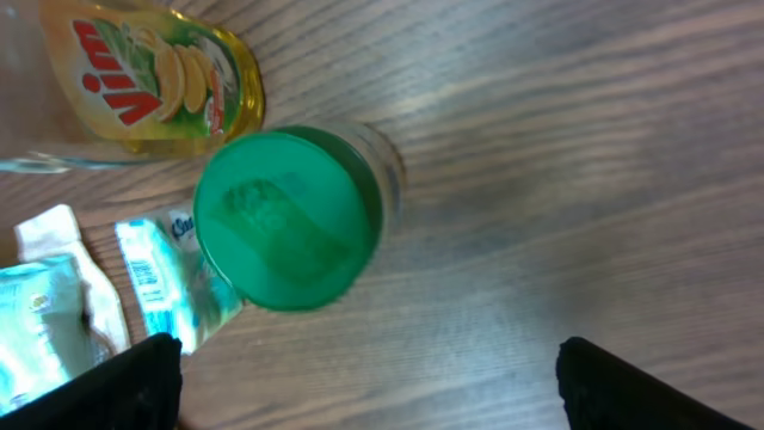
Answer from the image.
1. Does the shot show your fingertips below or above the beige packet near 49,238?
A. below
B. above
A. below
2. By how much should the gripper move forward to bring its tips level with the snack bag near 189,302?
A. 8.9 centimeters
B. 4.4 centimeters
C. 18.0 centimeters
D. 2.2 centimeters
A. 8.9 centimeters
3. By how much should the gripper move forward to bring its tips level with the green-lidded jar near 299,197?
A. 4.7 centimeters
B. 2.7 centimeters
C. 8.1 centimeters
A. 4.7 centimeters
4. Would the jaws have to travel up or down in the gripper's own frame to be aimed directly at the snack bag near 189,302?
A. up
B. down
B. down
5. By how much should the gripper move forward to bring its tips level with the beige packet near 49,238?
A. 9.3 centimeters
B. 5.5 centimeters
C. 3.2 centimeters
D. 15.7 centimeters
D. 15.7 centimeters
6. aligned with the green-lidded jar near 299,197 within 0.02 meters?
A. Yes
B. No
B. No
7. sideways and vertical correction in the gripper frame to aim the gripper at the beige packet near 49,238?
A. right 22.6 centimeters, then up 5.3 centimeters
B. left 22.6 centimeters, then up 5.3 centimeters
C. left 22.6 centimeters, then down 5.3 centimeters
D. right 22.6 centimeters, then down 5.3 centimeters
C. left 22.6 centimeters, then down 5.3 centimeters
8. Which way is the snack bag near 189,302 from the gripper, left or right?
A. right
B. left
B. left
